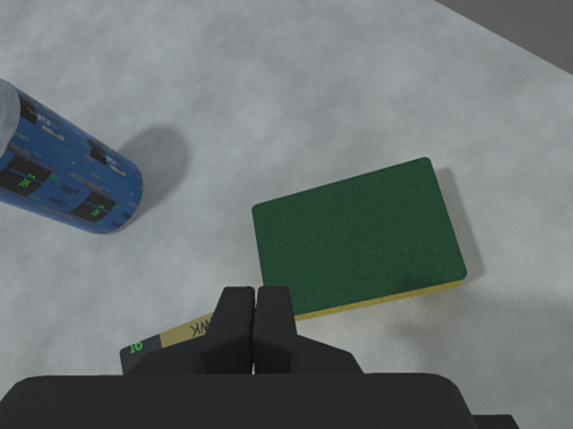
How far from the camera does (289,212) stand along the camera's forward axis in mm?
257

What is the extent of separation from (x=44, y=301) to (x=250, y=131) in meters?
0.211

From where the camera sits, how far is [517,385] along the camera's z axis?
22.8 centimetres

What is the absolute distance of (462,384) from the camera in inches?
9.28

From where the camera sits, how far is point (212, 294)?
11.62 inches

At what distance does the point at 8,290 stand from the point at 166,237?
148 mm

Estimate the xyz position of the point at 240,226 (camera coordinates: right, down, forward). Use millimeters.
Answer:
(-33, 9, 304)

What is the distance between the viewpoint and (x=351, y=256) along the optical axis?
0.781 feet

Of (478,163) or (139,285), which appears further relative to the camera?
(139,285)

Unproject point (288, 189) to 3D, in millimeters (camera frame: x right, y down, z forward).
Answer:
(2, -17, 301)

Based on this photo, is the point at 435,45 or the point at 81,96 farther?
the point at 81,96

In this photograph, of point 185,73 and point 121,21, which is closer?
point 185,73

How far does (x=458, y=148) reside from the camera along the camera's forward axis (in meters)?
0.274

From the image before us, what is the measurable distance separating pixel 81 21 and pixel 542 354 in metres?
0.474

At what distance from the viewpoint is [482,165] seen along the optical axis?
267mm

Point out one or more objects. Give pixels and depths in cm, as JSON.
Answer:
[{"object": "can", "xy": [62, 168], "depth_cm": 26.0}, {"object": "sponge", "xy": [360, 240], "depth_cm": 23.9}]

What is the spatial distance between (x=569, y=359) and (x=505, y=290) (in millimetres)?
45

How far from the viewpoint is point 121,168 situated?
1.020 ft
